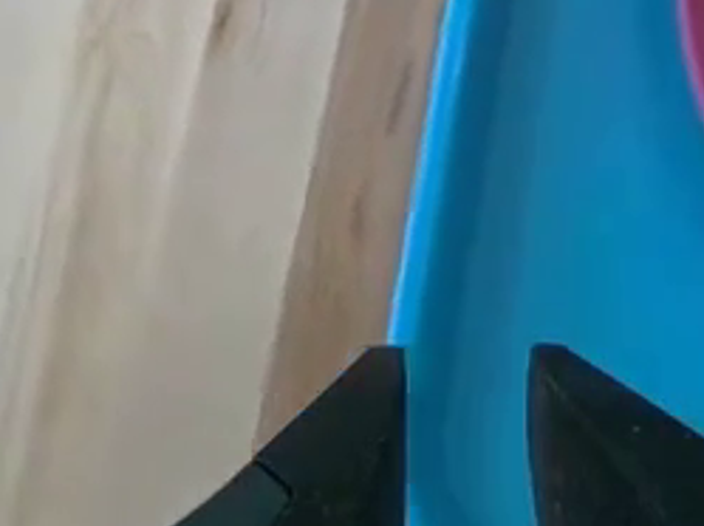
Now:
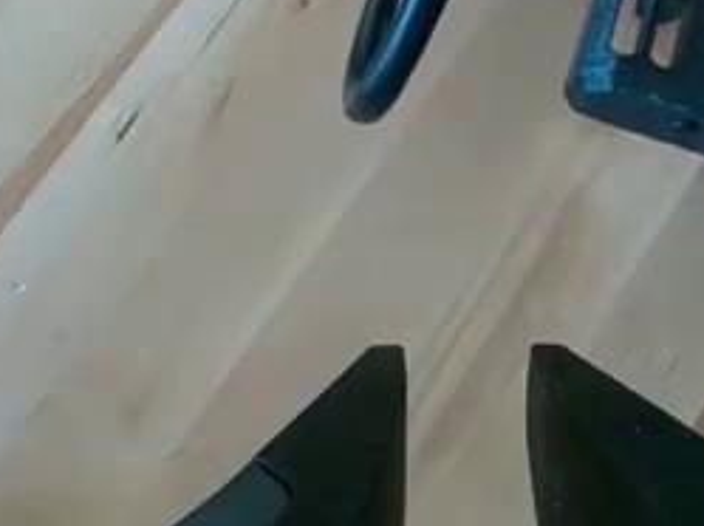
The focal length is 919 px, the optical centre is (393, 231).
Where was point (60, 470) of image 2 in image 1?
out of view
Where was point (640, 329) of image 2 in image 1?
[203, 223]
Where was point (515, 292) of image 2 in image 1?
[72, 239]
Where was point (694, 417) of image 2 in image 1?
[284, 282]
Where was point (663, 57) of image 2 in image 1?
moved
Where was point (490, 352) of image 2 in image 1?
[68, 305]
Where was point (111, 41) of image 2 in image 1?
out of view
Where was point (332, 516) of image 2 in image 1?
on the gripper
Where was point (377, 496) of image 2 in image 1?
on the gripper
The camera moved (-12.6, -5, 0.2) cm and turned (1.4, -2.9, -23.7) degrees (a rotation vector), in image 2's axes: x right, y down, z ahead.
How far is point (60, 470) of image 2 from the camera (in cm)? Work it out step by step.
Match in image 1: out of view, so can't triangulate
Estimated depth ≈ 29.1 cm
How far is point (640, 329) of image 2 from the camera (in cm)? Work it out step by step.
Match in image 1: (203, 223)
Lens distortion: small
With the camera's turn undone = (203, 223) rotated by (-1.4, 2.9, 23.7) degrees = (264, 179)
Disparity in x = 264 - 640 = -376 px
Pixels from centre = 264 - 393 = -129 px
Depth = (focal length * move right - pixels from centre * move ahead) / disparity = (919 * (-12.6) - (-129) * 0.2) / (-376) = (-11579.4 - (-25.8)) / (-376) = -11553.6 / (-376) = 30.7 cm
